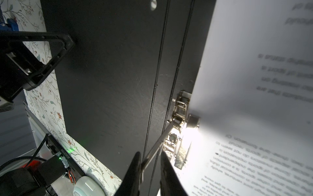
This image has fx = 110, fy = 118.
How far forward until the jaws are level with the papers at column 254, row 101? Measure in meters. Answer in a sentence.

Ignoring sideways offset, the papers at column 254, row 101 is ahead of the fingertips along the tool axis by 0.008 m.

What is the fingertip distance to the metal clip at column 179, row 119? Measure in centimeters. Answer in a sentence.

The metal clip at column 179, row 119 is located 4.7 cm from the end effector's fingertips.

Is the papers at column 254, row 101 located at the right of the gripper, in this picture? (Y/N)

Y

